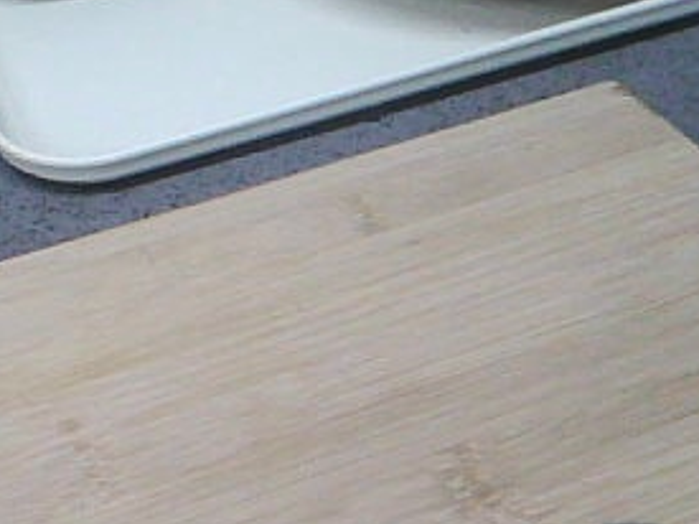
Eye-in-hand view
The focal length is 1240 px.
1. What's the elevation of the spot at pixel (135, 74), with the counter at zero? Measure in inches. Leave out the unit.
0.0
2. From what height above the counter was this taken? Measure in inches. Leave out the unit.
9.3
